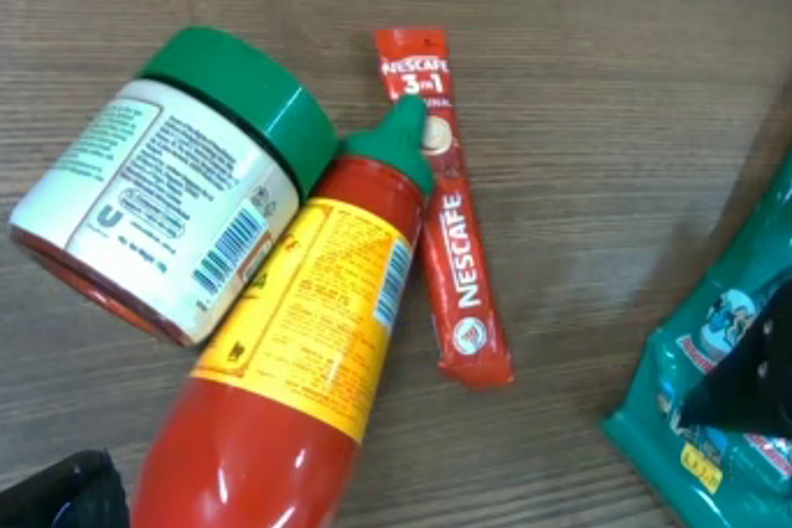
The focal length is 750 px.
**Question:** How far forward of the tool tip is the green lid seen at (204, 61), along the tool axis?
A) 10.6 inches
B) 2.0 inches
C) 3.4 inches
D) 6.1 inches
**Answer:** D

**Question:** I need the offset from my fingertips to the red sachet seen at (411, 47) along my own left/right, up/down and forward/back axes.
A) left 1.3 inches, then up 0.0 inches, then forward 9.6 inches
B) right 1.3 inches, then up 0.0 inches, then forward 9.6 inches
**Answer:** A

**Question:** The green lid seen at (204, 61) - up or down from the gripper's centerline in the wrist image?
A) up
B) down
**Answer:** A

**Question:** From the tips of the fingers, how far forward along the approach axis is the red sauce bottle seen at (246, 471)?
A) 3.5 inches
B) 6.6 inches
**Answer:** A

**Question:** For alignment with the red sauce bottle seen at (246, 471), is a rightward move of the end effector required?
A) Yes
B) No
**Answer:** B

